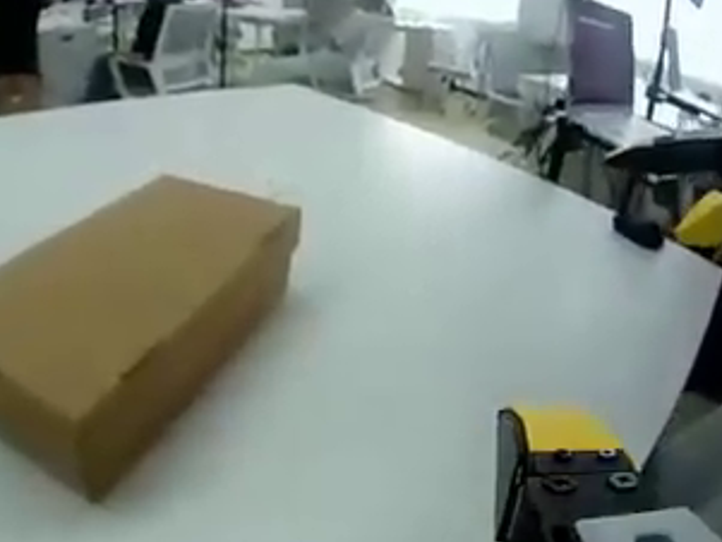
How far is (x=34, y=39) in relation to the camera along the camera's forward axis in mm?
2149

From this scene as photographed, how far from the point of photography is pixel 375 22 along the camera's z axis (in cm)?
298.2

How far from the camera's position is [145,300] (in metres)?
0.314

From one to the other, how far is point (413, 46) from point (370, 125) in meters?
4.107

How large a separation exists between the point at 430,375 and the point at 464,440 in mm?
75

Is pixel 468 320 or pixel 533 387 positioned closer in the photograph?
pixel 533 387

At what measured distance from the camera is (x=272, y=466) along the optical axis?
0.330m

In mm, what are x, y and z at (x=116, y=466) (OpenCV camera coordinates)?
(-145, 130, 278)

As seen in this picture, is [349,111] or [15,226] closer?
[15,226]

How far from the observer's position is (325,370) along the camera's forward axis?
424 millimetres

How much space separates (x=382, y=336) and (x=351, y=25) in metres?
3.053

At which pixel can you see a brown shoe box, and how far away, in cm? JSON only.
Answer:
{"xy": [113, 322], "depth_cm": 28.8}

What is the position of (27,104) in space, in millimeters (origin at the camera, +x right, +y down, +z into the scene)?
(-1841, -917, 2274)

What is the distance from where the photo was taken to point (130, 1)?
9.113 feet

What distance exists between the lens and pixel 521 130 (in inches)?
104.55

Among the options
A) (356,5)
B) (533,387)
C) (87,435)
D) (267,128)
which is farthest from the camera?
(356,5)

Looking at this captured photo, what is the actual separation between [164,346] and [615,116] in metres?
1.100

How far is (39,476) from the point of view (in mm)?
269

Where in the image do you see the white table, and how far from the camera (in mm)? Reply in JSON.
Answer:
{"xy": [394, 344], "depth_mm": 467}
